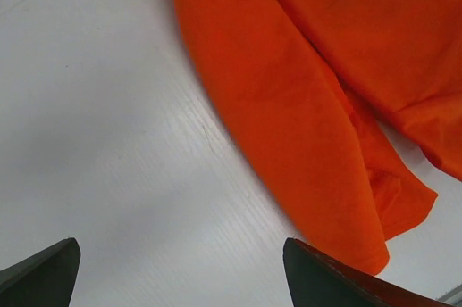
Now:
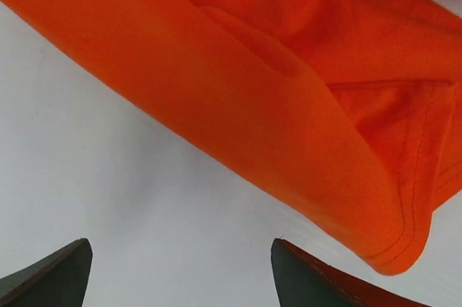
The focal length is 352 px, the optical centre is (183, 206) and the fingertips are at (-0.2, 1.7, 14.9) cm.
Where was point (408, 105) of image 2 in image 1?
[377, 182]
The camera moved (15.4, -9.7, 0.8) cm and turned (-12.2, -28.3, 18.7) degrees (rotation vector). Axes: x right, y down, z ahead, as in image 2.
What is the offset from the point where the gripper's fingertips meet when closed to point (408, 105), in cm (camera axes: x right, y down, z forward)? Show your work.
In image 1: (377, 182)
Lens distortion: small
Corrected for the turn = (377, 182) rotated by (12.2, 28.3, -18.7) degrees = (707, -86)
Disparity in x = 707 - 408 = 299 px
Pixels from centre = 707 - 183 = 524 px
Depth = (focal length × move right - pixels from centre × move ahead) / disparity = (352 × 15.4 - 524 × 0.8) / 299 = (5420.8 - 419.2) / 299 = 5001.6 / 299 = 16.7 cm
Right of the camera = (x - centre x) × depth / focal length = (408 - 183) × 16.7 / 352 = 10.7 cm
Down from the camera = (y - centre y) × depth / focal length = (105 - 206) × 16.7 / 352 = -4.8 cm
From the fingertips = (right, down, depth) - fingertips = (10.7, -4.8, 16.7) - (-0.2, 1.7, 14.9) = (10.9, -6.5, 1.8) cm
Between the fingers? no
